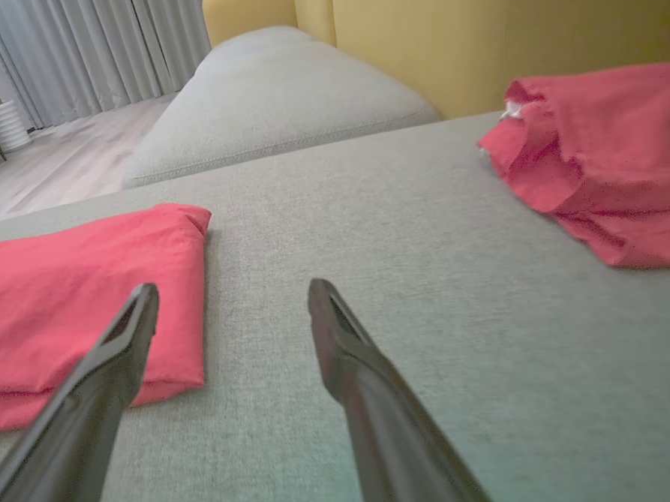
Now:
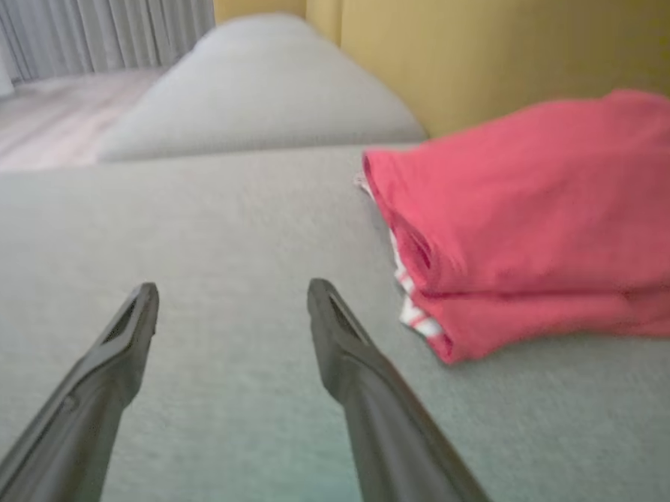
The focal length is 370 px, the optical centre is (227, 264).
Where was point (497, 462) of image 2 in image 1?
[570, 405]
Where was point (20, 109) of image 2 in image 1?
[38, 156]
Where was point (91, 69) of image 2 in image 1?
[99, 109]
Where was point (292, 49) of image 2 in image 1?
[290, 56]
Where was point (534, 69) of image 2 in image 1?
[539, 33]
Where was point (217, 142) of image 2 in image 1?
[233, 154]
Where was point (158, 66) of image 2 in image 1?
[162, 96]
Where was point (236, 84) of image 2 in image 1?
[242, 97]
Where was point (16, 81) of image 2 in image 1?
[30, 131]
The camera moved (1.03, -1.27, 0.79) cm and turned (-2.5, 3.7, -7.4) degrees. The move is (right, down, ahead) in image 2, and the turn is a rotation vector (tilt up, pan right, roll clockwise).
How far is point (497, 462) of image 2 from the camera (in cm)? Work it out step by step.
In image 1: (570, 405)
Lens distortion: too large to triangulate
Depth ≈ 13.7 cm
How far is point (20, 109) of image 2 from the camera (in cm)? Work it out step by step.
In image 1: (38, 156)
Lens distortion: small
Without the rotation = (38, 156) rotated by (2.5, -3.7, 7.4) degrees = (21, 108)
Parallax in x = 21 - 20 = 1 px, too small to triangulate
Depth ≈ 256.3 cm
